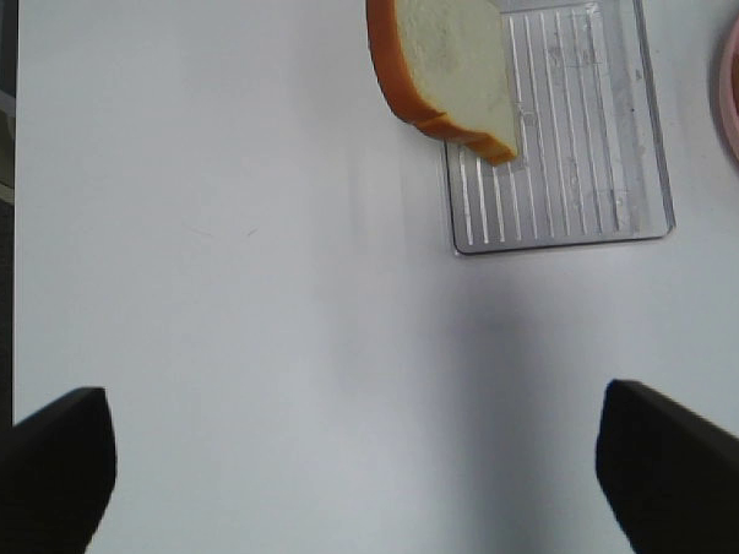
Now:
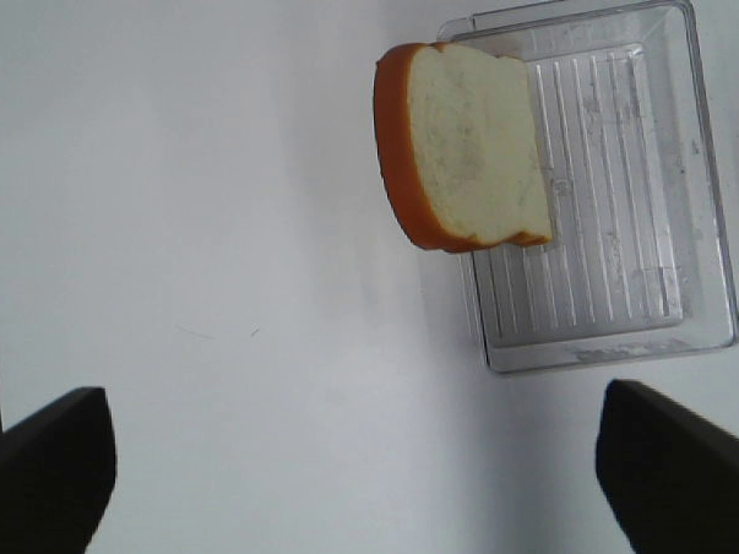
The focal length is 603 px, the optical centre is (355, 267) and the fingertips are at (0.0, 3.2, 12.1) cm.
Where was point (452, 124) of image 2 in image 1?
[431, 20]
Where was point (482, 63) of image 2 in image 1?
out of view
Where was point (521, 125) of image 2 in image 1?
[492, 51]
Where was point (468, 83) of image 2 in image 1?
out of view
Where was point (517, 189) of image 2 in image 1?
[487, 99]
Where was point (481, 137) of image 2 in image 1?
[456, 42]
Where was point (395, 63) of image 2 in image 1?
out of view
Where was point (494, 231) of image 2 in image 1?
[465, 120]
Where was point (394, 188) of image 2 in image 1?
[378, 55]
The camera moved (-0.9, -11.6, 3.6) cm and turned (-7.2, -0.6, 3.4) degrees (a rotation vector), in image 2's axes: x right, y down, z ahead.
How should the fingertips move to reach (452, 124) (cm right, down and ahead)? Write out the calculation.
Match in image 1: (431, 20)
Lens distortion: small
Without the rotation = (431, 20) rotated by (7.2, 0.6, -3.4) degrees = (424, -79)
Disparity in y = -79 - 124 = -203 px
Pixels from centre = -79 - 267 = -346 px
Depth = (focal length · move down - pixels from centre · move ahead) / disparity = (603 · (-11.6) - (-346) · 3.6) / (-203) = (-6994.8 - (-1245.6)) / (-203) = -5749.2 / (-203) = 28.3 cm
Right of the camera = (x - centre x) · depth / focal length = (452 - 355) · 28.3 / 603 = 4.6 cm
Down from the camera = (y - centre y) · depth / focal length = (124 - 267) · 28.3 / 603 = -6.7 cm
From the fingertips = (right, down, depth) - fingertips = (4.6, -6.7, 28.3) - (0.0, 3.2, 12.1) = (4.6, -9.9, 16.2) cm
Would the fingertips close on that exact spot? no
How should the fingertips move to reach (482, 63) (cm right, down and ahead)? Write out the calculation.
Match in image 1: out of view, so can't triangulate
Depth by eye ≈ 31.4 cm
Right of the camera = (x - centre x) · depth / focal length = (482 - 355) · 31.4 / 603 = 6.6 cm
Down from the camera = (y - centre y) · depth / focal length = (63 - 267) · 31.4 / 603 = -10.6 cm
From the fingertips = (right, down, depth) - fingertips = (6.6, -10.6, 31.4) - (0.0, 3.2, 12.1) = (6.6, -13.8, 19.3) cm
Would the fingertips close on that exact spot? no
